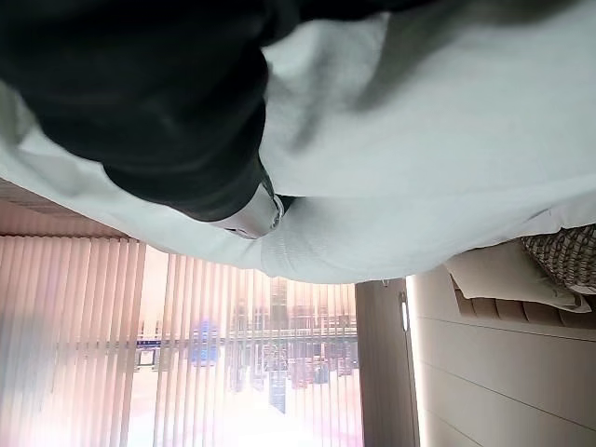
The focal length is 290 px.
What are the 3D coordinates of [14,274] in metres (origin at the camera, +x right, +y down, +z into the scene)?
(-1.673, 0.235, 1.820)

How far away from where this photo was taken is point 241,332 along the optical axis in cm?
214.8

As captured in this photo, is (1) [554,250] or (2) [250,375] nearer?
(1) [554,250]

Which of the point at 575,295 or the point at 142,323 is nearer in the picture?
the point at 575,295

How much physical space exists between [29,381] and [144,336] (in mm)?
665

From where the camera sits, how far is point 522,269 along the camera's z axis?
1106 mm

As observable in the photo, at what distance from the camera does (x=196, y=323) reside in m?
2.076

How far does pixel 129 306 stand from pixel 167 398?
654mm

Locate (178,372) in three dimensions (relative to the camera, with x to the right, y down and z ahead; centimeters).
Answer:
(-71.5, 91.9, 199.5)

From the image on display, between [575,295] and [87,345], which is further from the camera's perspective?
[87,345]

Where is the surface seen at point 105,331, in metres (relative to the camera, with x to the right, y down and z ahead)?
(-1.155, 0.620, 1.911)

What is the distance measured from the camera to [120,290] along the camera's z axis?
197.5 cm

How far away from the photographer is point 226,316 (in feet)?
7.021

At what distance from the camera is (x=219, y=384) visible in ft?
6.732

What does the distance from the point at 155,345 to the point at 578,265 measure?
2189 mm

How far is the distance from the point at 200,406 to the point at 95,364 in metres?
0.729

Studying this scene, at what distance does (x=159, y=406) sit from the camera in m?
1.929

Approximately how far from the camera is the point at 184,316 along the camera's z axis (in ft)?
6.771

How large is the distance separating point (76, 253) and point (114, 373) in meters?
0.817

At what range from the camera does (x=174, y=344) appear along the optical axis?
2017mm

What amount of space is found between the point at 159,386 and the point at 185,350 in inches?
10.49
